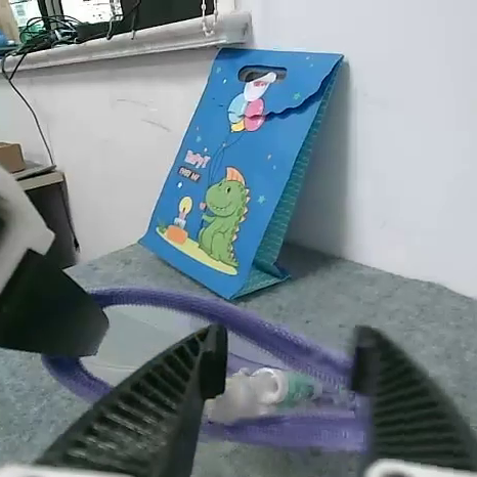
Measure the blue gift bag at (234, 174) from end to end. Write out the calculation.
Real size ≈ 26.9 cm
Edge pixels: (205, 286), (267, 50)
Apparent size = √((267 − 205)² + (286 − 50)²) = 244 px
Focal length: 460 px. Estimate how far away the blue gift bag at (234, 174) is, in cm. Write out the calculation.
Distance = focal length × real size ÷ apparent size = 460 × 26.9 ÷ 244 = 50.7 cm
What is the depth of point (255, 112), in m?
0.499
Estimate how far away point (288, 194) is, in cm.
45.2
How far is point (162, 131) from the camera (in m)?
0.745
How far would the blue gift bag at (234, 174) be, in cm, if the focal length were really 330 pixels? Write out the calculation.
Distance = focal length × real size ÷ apparent size = 330 × 26.9 ÷ 244 = 36.4 cm
